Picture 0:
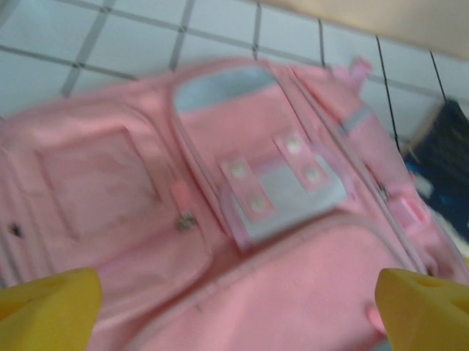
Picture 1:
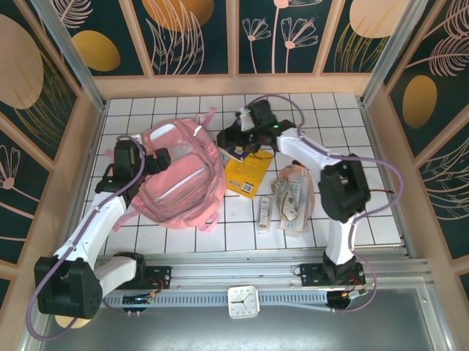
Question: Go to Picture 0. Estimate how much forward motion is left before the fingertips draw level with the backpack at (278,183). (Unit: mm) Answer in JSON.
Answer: {"answer_mm": 154}

